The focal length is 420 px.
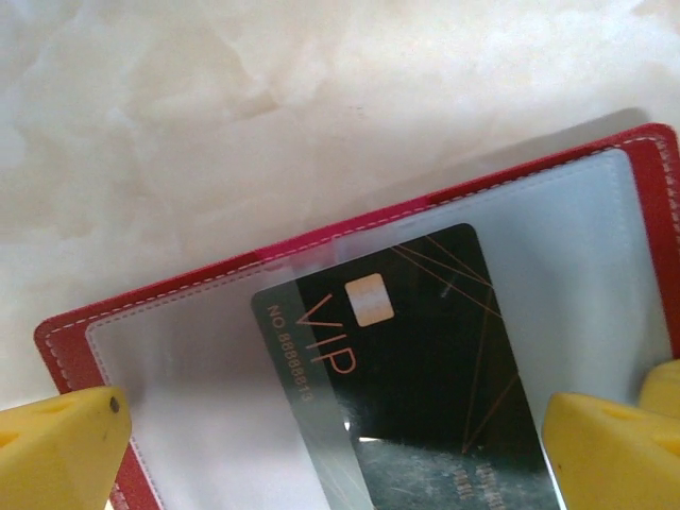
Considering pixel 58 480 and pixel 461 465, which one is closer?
pixel 58 480

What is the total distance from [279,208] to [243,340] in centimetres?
3.5

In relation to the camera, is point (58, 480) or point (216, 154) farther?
point (216, 154)

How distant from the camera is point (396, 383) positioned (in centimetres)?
10.7

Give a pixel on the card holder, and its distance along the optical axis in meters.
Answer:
(191, 289), 0.107 meters

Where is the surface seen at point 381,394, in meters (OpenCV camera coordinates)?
(0.013, 0.035, 0.108)

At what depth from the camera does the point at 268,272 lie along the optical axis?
0.347ft

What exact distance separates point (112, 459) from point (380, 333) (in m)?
0.066

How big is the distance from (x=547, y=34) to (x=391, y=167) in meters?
0.048

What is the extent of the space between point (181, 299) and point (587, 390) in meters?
0.108

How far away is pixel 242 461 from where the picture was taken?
0.372 feet

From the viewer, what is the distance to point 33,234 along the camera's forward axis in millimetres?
106

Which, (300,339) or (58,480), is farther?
(300,339)

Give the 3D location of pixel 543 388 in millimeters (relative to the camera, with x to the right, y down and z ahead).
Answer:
(54, 33, 107)

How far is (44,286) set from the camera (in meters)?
0.108

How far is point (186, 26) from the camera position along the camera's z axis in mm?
99

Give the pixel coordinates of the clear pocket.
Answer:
(191, 361)

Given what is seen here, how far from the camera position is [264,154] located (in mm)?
103

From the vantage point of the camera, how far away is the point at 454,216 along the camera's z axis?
0.102 meters
